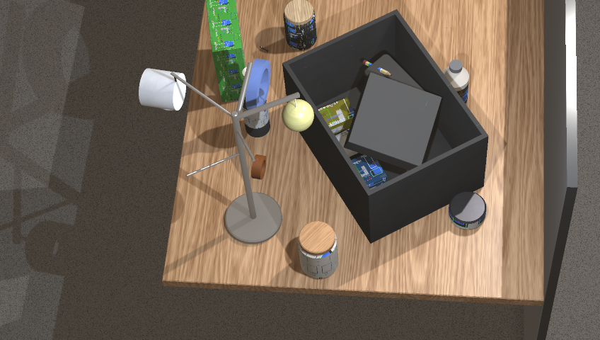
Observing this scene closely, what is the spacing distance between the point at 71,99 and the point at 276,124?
3.406ft

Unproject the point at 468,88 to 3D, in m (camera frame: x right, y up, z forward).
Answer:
(0.395, 0.192, 3.333)

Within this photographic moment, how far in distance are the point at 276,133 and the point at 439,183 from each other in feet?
1.478

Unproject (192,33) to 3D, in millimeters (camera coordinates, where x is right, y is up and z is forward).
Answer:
(-327, 415, 4318)

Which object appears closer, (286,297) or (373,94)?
(373,94)

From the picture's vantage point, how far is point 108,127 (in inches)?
163.87

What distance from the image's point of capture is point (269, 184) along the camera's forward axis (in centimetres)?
331.2

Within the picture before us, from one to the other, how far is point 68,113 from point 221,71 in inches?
39.47

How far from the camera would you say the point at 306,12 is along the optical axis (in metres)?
3.415

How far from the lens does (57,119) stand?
4.188m

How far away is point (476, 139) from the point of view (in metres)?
3.082

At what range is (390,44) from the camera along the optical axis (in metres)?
3.363

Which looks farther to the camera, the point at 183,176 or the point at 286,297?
the point at 286,297

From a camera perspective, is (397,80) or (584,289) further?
(584,289)

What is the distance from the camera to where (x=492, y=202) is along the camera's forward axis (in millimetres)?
3251

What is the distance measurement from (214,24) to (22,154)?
1.076m

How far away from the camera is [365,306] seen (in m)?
3.815
